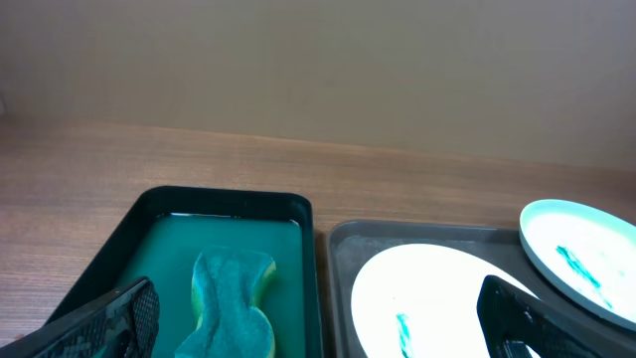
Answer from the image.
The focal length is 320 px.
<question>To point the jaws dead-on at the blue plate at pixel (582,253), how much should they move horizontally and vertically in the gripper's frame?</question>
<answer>31.6 centimeters right, 17.5 centimeters down.</answer>
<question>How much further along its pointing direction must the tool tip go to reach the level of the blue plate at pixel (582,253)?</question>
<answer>23.5 centimeters.</answer>
